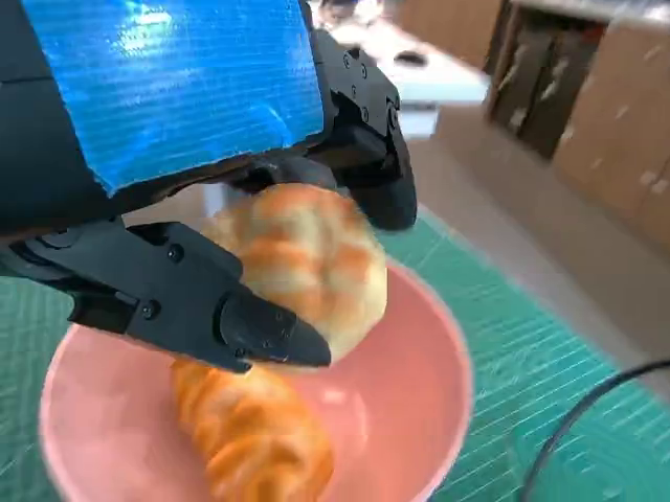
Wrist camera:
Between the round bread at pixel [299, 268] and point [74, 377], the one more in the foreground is the round bread at pixel [299, 268].
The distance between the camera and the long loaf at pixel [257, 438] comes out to 18.9 cm.
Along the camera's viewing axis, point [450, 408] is 19.8 cm out.
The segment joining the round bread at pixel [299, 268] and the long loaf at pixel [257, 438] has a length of 10.1 cm.
